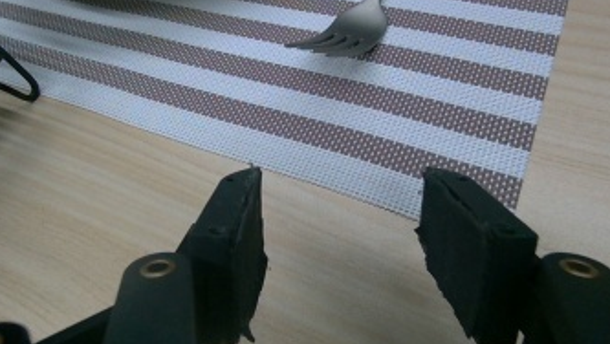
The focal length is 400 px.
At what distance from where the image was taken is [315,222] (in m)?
0.135

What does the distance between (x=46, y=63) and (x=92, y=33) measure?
1.05 inches

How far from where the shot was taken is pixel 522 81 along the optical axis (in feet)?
0.486

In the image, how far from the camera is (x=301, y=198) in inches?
5.50

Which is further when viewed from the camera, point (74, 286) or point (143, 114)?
point (143, 114)

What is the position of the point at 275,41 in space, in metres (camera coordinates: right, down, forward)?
(-0.013, -0.059, 0.180)

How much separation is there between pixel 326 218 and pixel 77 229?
0.308ft

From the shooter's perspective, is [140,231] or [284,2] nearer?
[140,231]

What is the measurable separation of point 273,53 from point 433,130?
0.255 feet

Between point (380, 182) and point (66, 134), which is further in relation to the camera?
point (66, 134)

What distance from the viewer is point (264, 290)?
0.126 m

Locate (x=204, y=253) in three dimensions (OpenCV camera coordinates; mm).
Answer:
(-17, 14, 69)

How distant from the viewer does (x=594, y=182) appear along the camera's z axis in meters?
0.126

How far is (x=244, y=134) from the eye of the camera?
0.515ft

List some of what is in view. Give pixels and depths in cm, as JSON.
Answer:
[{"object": "fork", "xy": [359, 21], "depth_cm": 17.4}]

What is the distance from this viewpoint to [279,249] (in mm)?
132

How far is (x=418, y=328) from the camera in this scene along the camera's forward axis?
0.114 meters

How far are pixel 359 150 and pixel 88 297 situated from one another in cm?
10.7
